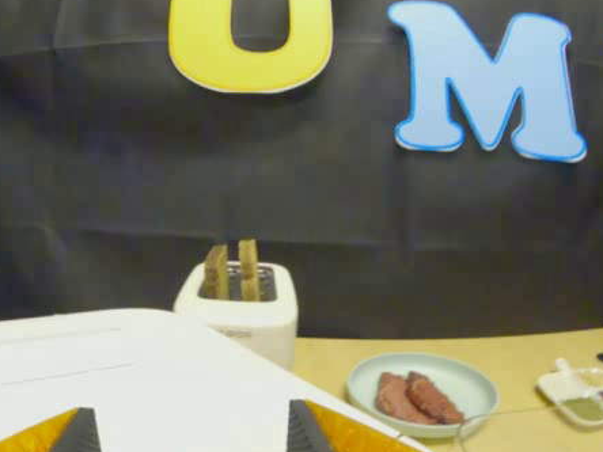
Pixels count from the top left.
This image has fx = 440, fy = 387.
Query: Which has the larger distance to the camera, the white toaster at (242, 306) or the pale green plate at (420, 390)?
Result: the pale green plate
Query: Not the pixel distance, the real one: how far is the pale green plate at (420, 390) from the white toaster at (242, 306)? Round it.
Result: 30 centimeters
Query: Depth estimate for the spot at (465, 158), please. Round it.
Result: 75 centimeters
Query: Estimate the distance between the camera and the spot at (451, 35). Round it.
Result: 71 centimeters
Query: Need depth of the spot at (288, 183) from the camera. Round it.
Result: 78 centimeters
Query: If you measured straight from the spot at (118, 149) to the spot at (37, 12) with a ruler, what would you get? Round it.
Result: 41 centimeters
Query: What's the camera's distance to the spot at (424, 253)? Round it.
Result: 79 centimeters
Query: Compute the depth of the spot at (37, 12) in camera coordinates. Round it.
Result: 69 centimeters
